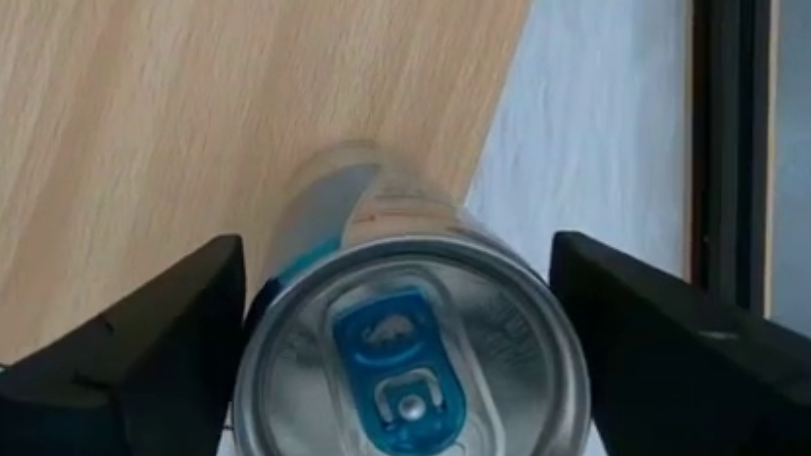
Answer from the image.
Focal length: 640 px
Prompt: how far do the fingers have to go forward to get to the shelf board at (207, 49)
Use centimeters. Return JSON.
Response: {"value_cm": 11.8}

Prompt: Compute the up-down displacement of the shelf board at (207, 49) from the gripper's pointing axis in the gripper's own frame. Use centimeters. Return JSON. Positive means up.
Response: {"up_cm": 1.9}

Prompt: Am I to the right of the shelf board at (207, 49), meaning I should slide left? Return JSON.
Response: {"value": true}

